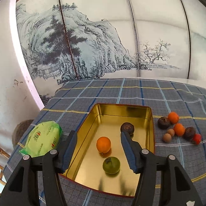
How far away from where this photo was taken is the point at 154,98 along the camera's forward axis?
0.377m

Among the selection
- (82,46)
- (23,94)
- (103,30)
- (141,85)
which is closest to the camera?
(141,85)

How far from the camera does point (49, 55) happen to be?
25.49 inches

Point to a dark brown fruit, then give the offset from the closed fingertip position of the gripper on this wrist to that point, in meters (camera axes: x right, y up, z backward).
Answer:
[127,127], offset (0.069, -0.024, -0.117)

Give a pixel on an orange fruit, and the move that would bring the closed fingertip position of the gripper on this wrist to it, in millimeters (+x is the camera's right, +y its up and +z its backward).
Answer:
(103, 144), offset (7, -52, -77)

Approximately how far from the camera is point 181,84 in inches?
18.25

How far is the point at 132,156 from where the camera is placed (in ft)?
0.240

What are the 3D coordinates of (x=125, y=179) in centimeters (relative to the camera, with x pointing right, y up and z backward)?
(4.8, -16.0, -15.4)

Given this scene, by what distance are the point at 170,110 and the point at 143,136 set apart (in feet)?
0.560

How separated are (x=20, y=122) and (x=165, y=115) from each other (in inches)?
43.37

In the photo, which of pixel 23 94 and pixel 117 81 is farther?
pixel 23 94

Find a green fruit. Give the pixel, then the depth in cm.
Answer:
[111,164], 15.8 cm

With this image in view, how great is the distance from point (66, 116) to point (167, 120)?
1.160 feet

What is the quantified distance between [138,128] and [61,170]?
0.823 ft

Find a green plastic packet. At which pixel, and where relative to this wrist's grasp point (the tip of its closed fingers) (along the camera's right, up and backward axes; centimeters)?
[44, 138], offset (-15.4, -5.3, -8.9)

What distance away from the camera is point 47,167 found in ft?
0.164

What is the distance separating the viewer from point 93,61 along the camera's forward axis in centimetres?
69.0

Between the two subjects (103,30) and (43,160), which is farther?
(103,30)

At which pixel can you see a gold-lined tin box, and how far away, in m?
(151,126), 0.220 m

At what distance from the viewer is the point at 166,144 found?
0.661 feet

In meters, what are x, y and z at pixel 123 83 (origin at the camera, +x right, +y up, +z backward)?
(0.119, 0.114, -0.547)

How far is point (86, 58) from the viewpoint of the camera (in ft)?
2.233

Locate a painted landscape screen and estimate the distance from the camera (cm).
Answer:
(91,47), 62.9 cm
